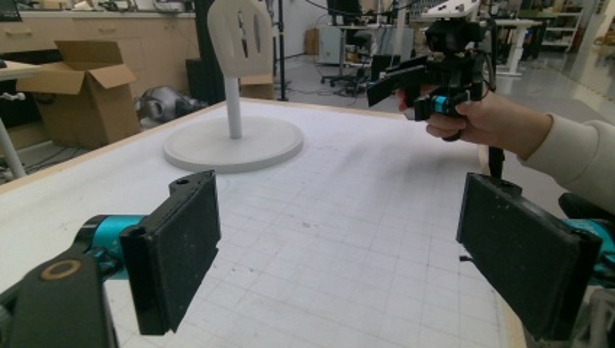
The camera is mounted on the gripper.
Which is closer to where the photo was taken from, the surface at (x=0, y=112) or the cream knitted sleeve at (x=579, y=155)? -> the cream knitted sleeve at (x=579, y=155)
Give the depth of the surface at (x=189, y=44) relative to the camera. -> 3.201 metres
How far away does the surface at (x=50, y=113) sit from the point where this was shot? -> 2.029 metres
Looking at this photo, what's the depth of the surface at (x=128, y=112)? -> 2.129 metres
